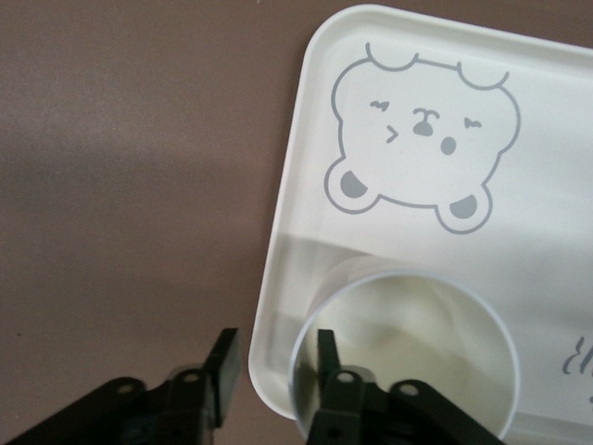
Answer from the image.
Q1. Where along the depth axis is pixel column 289, row 137, counting from the camera? [centimeters]
A1. approximately 20 centimeters

Q2. Does pixel column 289, row 172 fall at a range of less than 30 centimeters from the camera? (yes/no)
A2. yes

Q3. Between pixel column 289, row 172 and pixel column 289, row 137, what's the distance? [centimeters]
A3. approximately 2 centimeters

Q4. What's the distance to pixel column 425, row 339 from the camera position? [centimeters]
A4. approximately 19 centimeters

Q5. Depth estimate for pixel column 208, row 298, please. [centimeters]
A5. approximately 20 centimeters

Q6. Based on this photo, what's the distance between pixel column 174, row 125 and pixel column 61, row 103? [centimeters]
A6. approximately 6 centimeters

Q7. Compute the depth of pixel column 174, row 125 in camera coordinates. [centimeters]
A7. approximately 20 centimeters

